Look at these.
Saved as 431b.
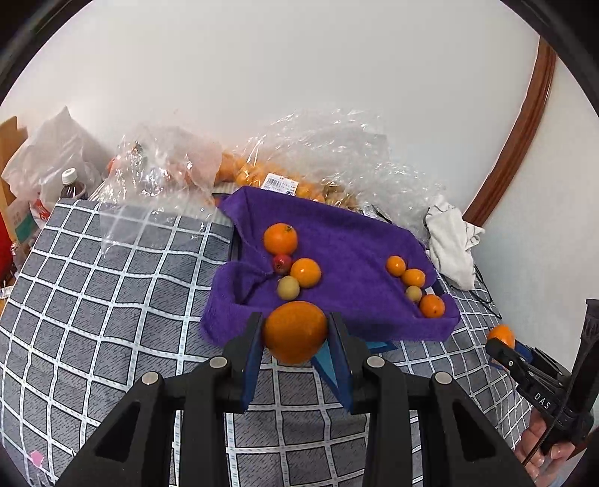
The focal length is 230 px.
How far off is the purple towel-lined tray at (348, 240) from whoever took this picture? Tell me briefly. About 37 cm from the camera.
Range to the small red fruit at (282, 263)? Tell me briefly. 26 cm from the camera.
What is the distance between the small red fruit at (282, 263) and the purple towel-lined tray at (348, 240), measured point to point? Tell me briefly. About 16 cm.
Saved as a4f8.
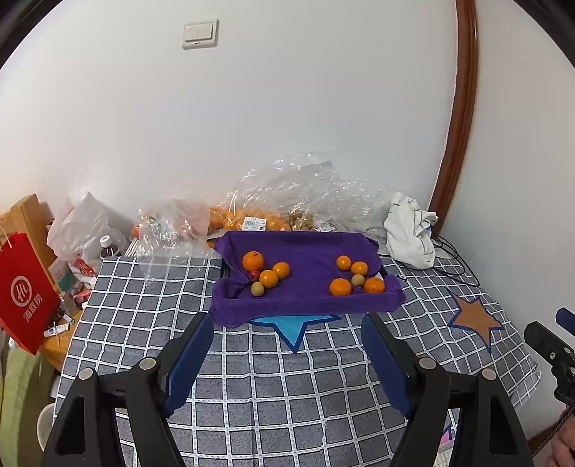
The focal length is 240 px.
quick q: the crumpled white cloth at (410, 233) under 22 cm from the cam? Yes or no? no
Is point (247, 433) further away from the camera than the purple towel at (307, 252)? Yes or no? no
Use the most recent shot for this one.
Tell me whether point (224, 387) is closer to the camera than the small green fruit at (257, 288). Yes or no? yes
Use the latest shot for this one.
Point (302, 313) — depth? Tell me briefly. It's 38 cm away.
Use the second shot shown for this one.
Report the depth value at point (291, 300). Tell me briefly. 37 cm.
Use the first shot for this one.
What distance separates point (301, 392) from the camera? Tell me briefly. Somewhere near 18 cm.
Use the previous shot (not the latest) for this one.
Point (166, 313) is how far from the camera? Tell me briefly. Looks like 19 cm.
